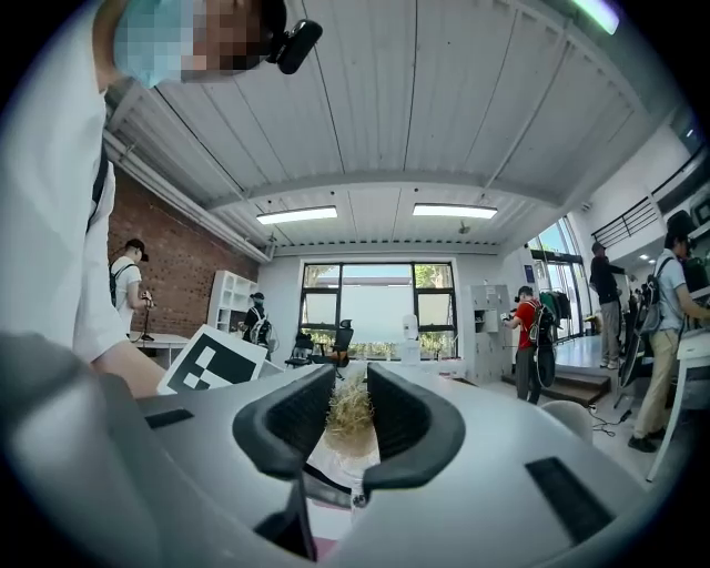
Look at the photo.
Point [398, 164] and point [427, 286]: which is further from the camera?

point [427, 286]

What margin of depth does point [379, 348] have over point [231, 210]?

0.99 m

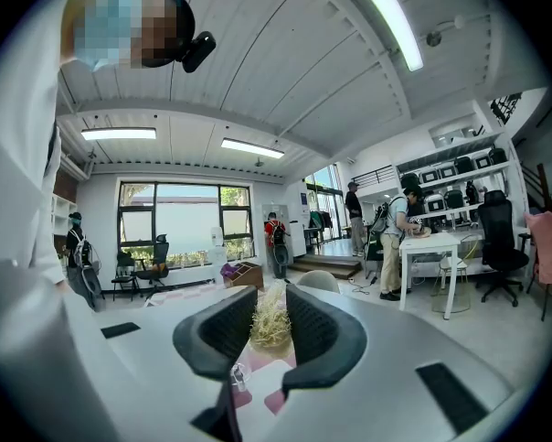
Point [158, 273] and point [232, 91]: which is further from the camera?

point [158, 273]

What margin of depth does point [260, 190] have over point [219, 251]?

1.19 m

